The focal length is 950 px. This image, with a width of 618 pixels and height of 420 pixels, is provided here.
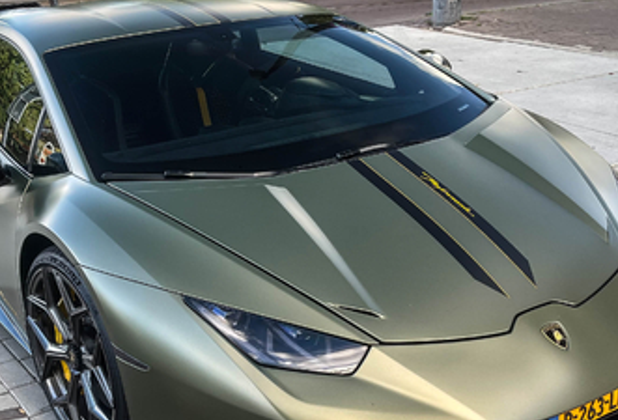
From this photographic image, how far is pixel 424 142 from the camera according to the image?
337 centimetres

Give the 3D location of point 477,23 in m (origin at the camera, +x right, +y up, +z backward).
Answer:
(2.12, 2.36, -12.41)

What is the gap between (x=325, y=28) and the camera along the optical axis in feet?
13.6

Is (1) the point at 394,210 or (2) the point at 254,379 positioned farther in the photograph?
(1) the point at 394,210

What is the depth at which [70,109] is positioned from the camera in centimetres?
330

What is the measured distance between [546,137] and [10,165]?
1993 millimetres

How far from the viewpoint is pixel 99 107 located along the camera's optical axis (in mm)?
3325

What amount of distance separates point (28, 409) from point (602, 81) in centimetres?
650

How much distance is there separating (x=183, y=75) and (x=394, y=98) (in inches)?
32.2

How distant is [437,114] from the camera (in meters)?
3.63

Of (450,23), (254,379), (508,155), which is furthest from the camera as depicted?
(450,23)

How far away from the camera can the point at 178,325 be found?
99.5 inches

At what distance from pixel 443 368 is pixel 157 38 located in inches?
74.3

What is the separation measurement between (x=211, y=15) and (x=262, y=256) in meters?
1.55

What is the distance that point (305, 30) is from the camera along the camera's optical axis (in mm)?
4053

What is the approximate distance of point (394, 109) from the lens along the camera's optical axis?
362 cm

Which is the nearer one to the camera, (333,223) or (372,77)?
(333,223)

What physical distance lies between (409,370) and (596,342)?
0.55 m

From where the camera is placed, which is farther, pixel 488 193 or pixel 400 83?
pixel 400 83

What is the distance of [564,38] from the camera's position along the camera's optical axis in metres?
11.1

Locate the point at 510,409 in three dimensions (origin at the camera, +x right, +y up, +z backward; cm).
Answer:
(49, -49, -234)

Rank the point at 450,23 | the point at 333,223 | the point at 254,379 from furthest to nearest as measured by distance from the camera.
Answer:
the point at 450,23
the point at 333,223
the point at 254,379

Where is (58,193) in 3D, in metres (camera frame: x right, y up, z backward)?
(-0.83, 0.06, -3.13)
